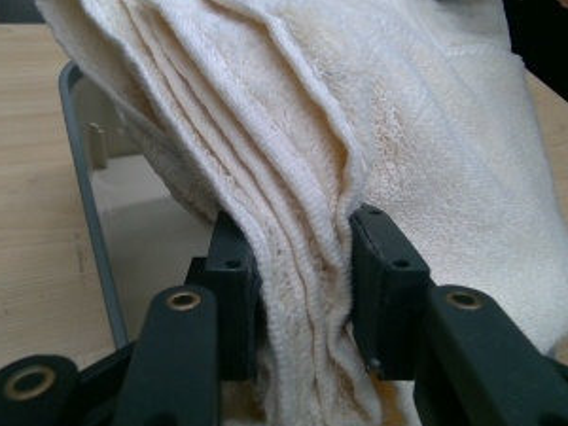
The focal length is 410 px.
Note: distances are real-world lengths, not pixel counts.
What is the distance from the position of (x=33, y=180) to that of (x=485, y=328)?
0.306m

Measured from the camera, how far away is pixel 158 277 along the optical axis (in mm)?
262

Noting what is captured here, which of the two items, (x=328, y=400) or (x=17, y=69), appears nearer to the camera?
(x=328, y=400)

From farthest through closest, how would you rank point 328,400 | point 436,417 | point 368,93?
point 368,93 > point 328,400 > point 436,417

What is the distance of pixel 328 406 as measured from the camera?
0.293 ft

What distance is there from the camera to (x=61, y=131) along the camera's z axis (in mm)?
317

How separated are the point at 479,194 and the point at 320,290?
59 millimetres

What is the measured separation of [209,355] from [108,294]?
0.121 meters

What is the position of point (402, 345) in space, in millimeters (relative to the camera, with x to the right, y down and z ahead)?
(22, 25, 80)

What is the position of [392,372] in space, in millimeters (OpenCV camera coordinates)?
(21, 31, 82)

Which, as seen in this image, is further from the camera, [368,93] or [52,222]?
[52,222]

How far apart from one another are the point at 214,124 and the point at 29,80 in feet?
1.130

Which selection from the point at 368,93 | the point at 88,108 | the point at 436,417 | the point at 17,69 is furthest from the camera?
the point at 17,69

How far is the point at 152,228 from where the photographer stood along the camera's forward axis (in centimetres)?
28.3

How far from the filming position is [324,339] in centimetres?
8.9

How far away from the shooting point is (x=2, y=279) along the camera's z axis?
0.768 feet

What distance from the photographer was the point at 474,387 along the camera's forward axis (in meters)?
0.054

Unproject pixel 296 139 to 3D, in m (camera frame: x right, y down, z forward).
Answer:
(0.003, -0.016, 0.092)

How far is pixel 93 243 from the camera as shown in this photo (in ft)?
0.558

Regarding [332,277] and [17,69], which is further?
[17,69]

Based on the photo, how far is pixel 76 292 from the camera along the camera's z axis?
0.242 m

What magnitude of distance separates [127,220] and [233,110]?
222 millimetres

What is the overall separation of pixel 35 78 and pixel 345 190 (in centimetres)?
36.0
